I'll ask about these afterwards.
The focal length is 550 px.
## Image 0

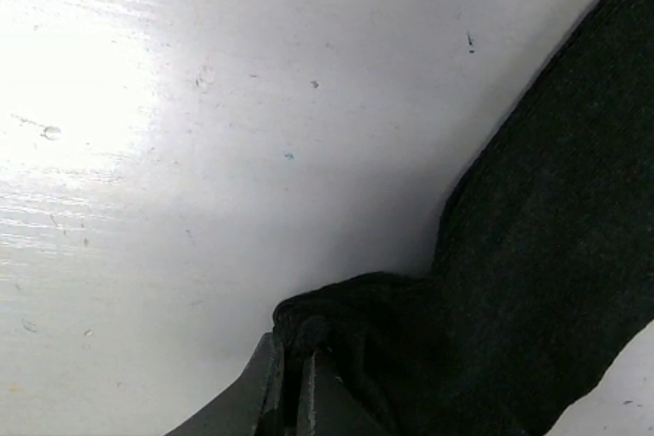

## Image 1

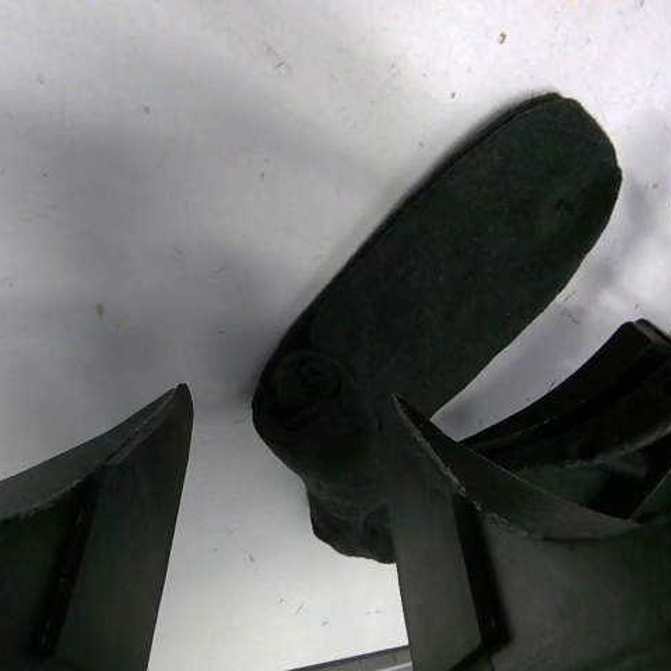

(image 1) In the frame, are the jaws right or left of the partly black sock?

left

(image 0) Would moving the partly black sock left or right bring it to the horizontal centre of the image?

left

